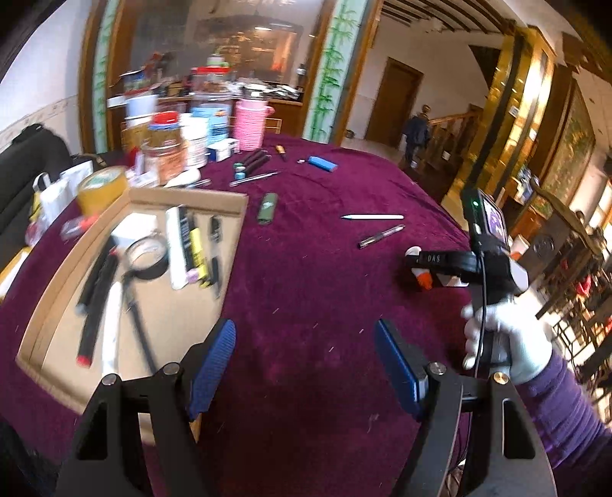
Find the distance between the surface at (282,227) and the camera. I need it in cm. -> 35.0
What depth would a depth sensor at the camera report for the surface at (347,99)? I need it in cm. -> 116.7
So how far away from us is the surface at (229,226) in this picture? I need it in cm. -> 31.4
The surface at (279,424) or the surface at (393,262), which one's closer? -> surface at (279,424)
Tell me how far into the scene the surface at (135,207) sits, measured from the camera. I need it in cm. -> 29.9
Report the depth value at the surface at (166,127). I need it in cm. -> 30.7
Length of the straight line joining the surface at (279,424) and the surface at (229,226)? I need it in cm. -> 25.5
